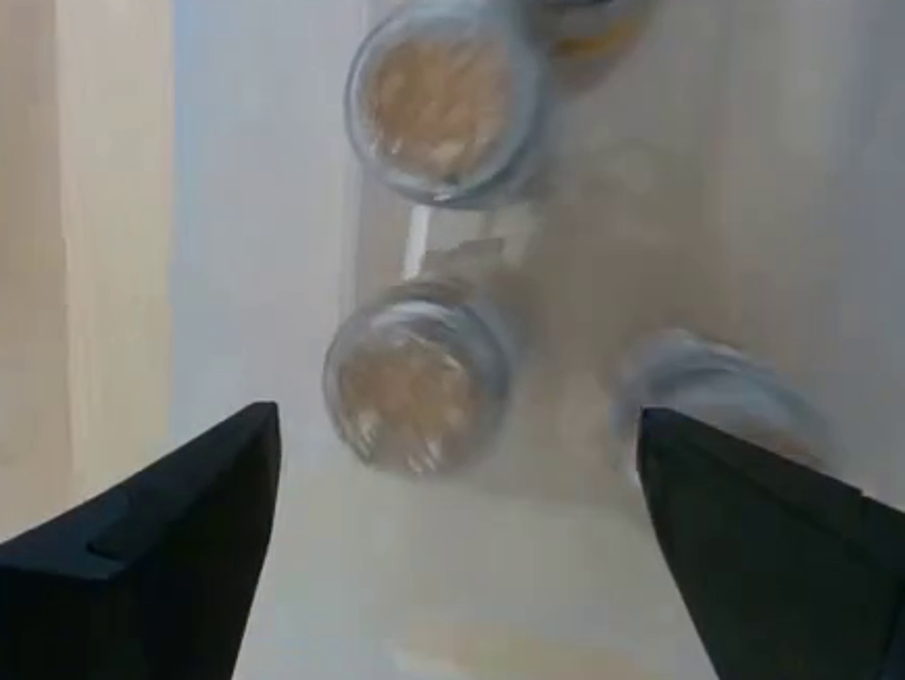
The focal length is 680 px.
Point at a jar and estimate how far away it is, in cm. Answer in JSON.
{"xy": [447, 84], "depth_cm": 11.5}
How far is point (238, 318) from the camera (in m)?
0.201
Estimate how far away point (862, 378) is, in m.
0.164
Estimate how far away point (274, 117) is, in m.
0.188
